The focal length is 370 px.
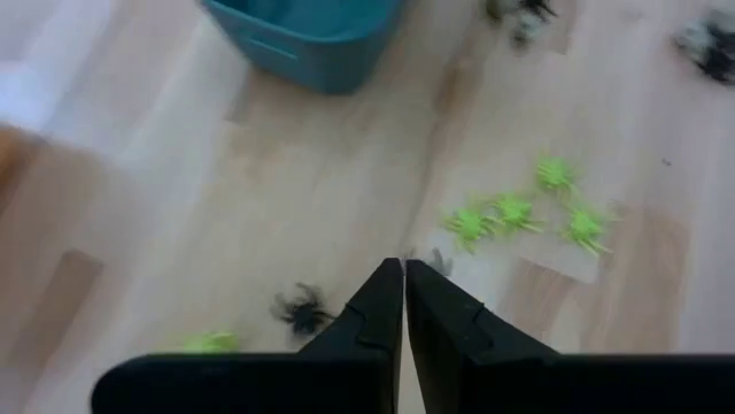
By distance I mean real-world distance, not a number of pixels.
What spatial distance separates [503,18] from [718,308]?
7.73 inches

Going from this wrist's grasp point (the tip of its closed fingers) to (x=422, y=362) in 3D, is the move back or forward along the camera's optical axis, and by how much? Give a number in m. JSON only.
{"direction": "back", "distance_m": 0.024}

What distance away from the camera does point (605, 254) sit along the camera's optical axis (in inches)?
7.59

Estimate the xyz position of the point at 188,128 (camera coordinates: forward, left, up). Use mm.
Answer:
(210, 103, 47)

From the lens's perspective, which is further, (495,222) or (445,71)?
(445,71)

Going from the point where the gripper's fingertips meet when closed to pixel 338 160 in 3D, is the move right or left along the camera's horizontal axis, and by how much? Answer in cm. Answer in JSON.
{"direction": "left", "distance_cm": 2.8}

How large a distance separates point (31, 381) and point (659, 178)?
0.338 m

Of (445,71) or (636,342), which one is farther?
(445,71)

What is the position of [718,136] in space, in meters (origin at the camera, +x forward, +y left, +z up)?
(0.209, -0.197, 0.042)

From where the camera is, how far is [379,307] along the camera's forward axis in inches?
2.91

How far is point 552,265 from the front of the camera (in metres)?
0.191

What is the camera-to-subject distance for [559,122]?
0.211 m

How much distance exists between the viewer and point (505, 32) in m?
0.226

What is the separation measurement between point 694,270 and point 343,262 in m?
0.181

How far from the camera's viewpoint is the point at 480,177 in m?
0.203

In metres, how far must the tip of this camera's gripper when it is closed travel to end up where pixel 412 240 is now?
0.086

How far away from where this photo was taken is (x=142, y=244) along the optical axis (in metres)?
0.193

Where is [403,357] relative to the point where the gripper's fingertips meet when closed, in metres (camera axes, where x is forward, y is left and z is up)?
(0.071, -0.006, -0.052)

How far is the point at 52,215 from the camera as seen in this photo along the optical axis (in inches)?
7.76

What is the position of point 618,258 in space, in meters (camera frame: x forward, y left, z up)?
(0.192, -0.129, -0.025)

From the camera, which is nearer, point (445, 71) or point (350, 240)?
point (350, 240)

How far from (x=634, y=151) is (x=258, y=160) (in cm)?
21.0

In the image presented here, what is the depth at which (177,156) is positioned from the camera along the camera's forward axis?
0.205 m

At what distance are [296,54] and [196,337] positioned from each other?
14.4 centimetres

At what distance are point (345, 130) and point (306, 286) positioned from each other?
0.088m
